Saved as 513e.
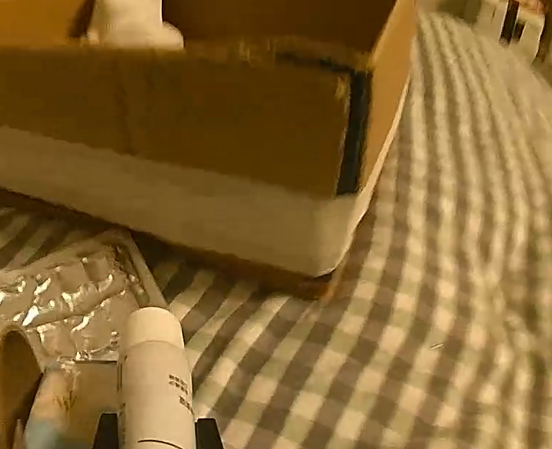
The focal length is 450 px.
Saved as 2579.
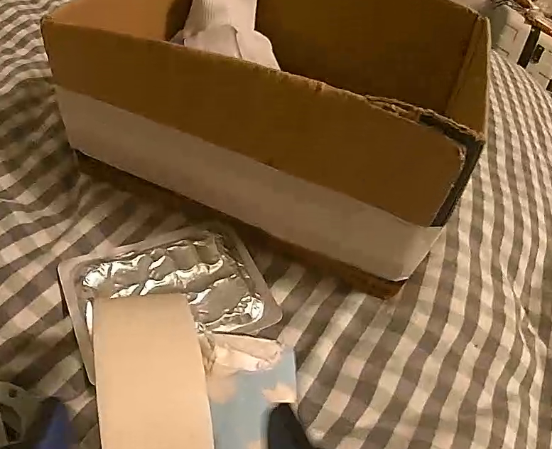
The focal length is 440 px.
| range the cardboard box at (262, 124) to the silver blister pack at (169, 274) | 3.4 inches |
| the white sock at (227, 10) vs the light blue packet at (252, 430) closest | the light blue packet |
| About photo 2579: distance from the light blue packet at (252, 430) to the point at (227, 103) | 5.1 inches |
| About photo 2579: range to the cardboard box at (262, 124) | 7.1 inches |
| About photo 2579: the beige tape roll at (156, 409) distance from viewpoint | 4.1 inches |
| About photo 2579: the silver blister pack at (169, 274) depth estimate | 8.3 inches |
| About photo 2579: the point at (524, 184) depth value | 12.8 inches |
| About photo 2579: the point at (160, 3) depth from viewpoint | 10.9 inches |
